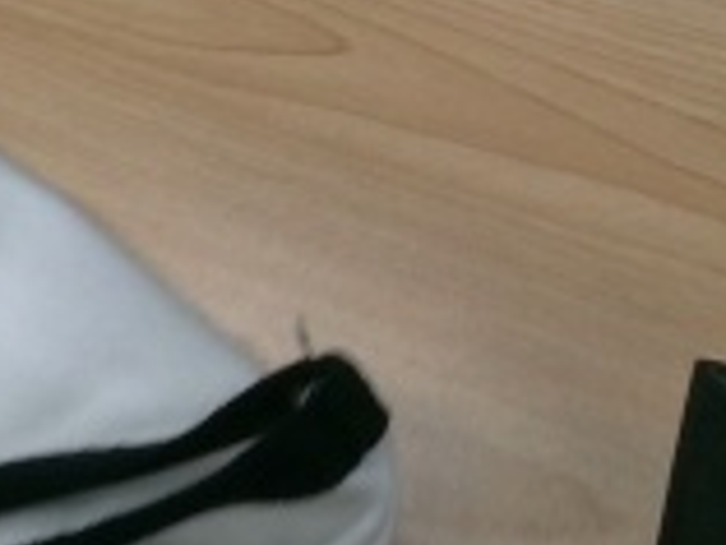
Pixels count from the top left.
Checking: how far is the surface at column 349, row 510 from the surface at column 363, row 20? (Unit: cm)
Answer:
~9.4 cm.
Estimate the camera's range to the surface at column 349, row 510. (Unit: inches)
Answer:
~5.1 in.
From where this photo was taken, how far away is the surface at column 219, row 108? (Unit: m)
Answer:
~0.175 m.
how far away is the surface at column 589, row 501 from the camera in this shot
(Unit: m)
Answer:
~0.139 m.
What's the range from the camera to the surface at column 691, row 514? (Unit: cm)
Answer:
~10.0 cm.
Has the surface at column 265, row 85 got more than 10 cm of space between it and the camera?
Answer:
Yep.
